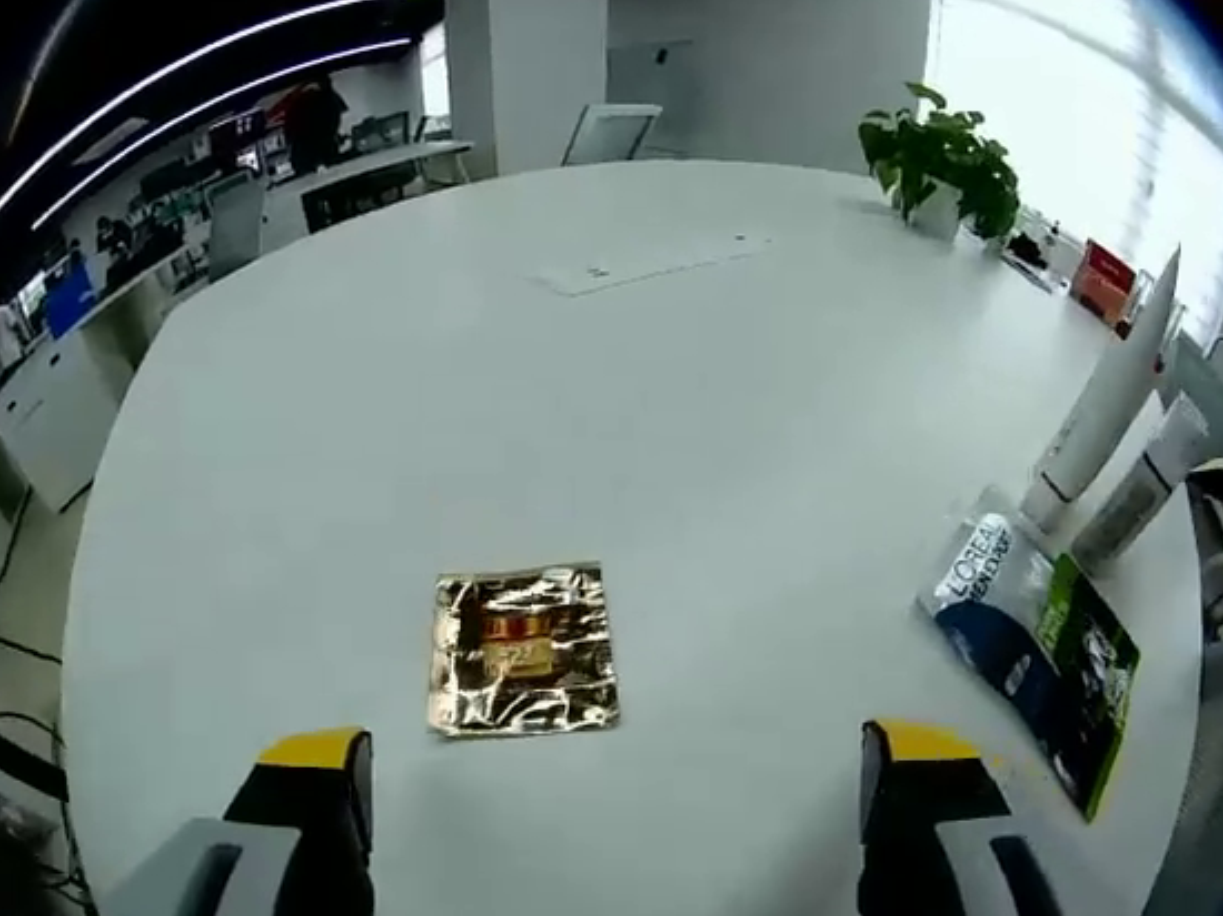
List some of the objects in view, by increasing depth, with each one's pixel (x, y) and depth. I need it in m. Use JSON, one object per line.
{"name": "gold foil packet", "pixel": [528, 652], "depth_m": 0.158}
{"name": "office chair", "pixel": [603, 132], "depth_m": 0.838}
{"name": "office chair", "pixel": [376, 190], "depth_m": 2.290}

